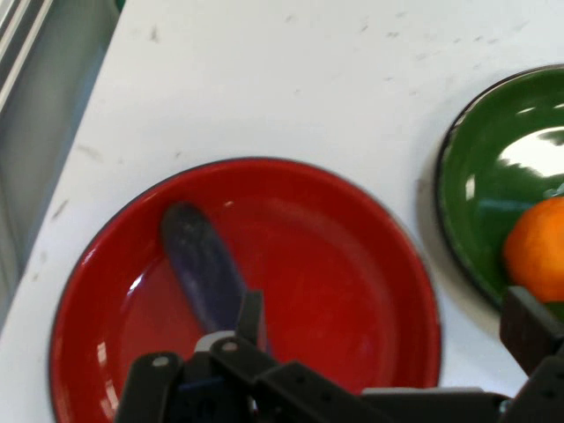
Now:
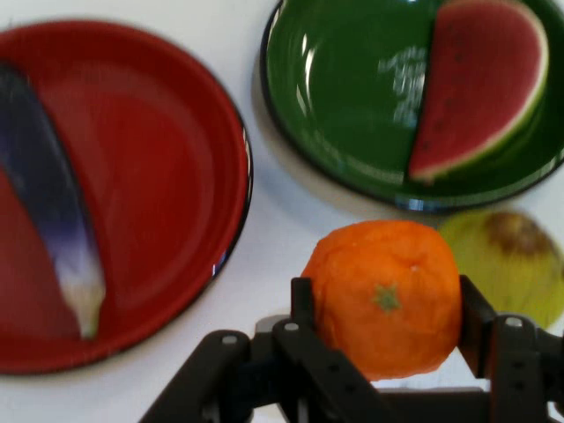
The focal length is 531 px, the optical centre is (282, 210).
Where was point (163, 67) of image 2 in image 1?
[335, 203]
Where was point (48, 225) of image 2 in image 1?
hidden
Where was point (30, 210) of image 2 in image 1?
hidden
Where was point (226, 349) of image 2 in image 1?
on the gripper
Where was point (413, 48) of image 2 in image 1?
out of view
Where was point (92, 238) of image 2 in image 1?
hidden
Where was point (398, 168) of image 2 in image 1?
out of view
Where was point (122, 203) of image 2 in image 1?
[302, 341]
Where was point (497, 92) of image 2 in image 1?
out of view
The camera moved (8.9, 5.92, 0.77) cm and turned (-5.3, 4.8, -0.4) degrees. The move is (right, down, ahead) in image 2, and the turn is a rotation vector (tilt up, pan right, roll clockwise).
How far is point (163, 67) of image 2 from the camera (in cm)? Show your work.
In image 1: (335, 203)
Lens distortion: small
Without the rotation = (335, 203) rotated by (5.3, -4.8, 0.4) degrees = (291, 154)
Parallax in x = 291 − 163 = 128 px
Pixels from centre = 291 − 282 = 9 px
Depth = (focal length × move right − pixels from centre × move ahead) / parallax = (531 × 8.9 − 9 × 0.77) / 128 = (4725.9 − 6.93) / 128 = 4718.97 / 128 = 36.9 cm
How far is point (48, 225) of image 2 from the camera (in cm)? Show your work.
In image 1: hidden, so can't triangulate
Depth ≈ 32.1 cm
